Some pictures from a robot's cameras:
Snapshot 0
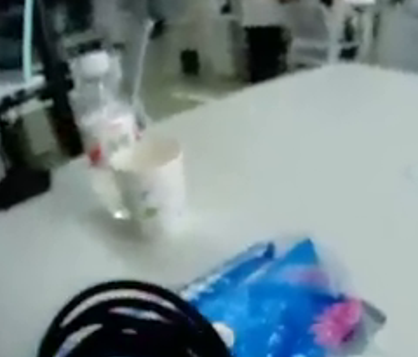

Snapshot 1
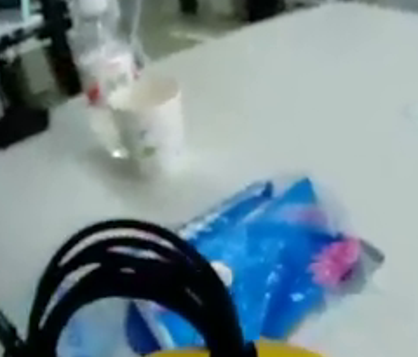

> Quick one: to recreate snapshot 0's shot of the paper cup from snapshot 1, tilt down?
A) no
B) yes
A
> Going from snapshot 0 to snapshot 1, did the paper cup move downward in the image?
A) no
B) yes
A
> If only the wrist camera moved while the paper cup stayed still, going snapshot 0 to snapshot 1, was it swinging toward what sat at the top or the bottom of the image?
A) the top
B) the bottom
B
